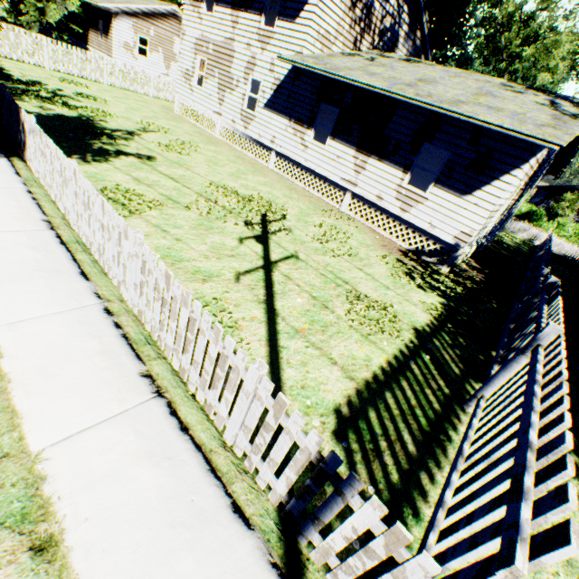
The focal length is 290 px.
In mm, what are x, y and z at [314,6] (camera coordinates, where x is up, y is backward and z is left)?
(11627, -11906, -1023)

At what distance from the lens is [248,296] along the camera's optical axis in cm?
563

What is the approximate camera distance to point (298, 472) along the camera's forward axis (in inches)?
98.0

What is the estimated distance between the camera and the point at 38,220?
5254 mm

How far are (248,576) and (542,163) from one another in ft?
52.7

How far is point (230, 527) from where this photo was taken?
102 inches

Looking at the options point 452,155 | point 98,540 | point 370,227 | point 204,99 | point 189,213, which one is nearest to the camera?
point 98,540

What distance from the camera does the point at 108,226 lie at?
168 inches

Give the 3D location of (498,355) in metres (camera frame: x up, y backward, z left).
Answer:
(-1.38, -6.01, -4.33)

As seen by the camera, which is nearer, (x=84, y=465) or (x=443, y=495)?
(x=84, y=465)

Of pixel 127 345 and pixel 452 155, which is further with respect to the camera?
pixel 452 155

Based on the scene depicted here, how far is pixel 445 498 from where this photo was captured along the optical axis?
10.2 feet

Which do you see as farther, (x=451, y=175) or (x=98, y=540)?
(x=451, y=175)

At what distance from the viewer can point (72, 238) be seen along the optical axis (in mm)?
5141

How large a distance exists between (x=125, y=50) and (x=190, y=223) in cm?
3023

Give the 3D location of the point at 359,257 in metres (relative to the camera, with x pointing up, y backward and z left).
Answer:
(1.02, -9.23, -2.24)

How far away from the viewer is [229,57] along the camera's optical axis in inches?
611

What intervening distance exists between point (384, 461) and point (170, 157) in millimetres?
12054

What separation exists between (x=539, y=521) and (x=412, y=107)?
12.0 metres

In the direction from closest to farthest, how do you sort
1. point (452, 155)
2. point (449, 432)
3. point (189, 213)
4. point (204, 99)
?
1. point (449, 432)
2. point (189, 213)
3. point (452, 155)
4. point (204, 99)

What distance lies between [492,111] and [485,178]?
191 centimetres

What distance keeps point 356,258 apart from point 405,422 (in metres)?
5.62

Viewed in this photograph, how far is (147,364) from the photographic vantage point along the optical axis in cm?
362
